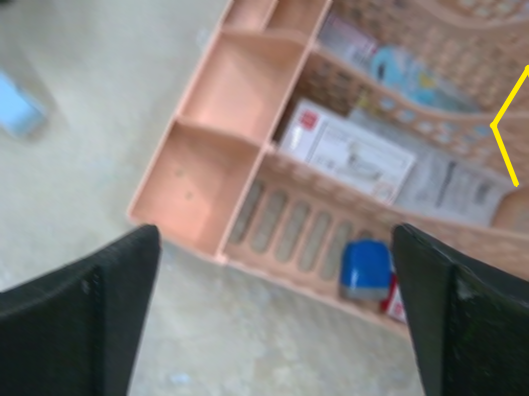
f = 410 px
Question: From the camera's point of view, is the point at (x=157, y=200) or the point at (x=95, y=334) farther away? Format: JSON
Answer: {"answer": "point at (x=157, y=200)"}

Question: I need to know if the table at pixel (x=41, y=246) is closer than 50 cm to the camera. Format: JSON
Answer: {"answer": true}

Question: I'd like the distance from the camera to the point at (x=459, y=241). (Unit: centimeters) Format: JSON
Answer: {"answer_cm": 30.3}

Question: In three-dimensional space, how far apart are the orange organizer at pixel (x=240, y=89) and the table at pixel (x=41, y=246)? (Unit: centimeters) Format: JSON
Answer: {"answer_cm": 19.6}

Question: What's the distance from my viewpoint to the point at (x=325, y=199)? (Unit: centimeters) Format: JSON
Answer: {"answer_cm": 36.6}

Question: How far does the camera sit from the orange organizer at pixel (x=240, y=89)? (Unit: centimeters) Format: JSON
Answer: {"answer_cm": 33.2}

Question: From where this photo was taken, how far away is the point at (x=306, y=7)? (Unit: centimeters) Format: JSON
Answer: {"answer_cm": 35.3}

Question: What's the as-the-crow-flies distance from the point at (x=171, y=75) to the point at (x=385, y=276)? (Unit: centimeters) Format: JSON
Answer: {"answer_cm": 25.7}

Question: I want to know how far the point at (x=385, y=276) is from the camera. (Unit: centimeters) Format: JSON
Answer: {"answer_cm": 37.2}

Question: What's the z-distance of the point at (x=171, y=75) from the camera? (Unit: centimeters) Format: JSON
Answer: {"answer_cm": 34.4}

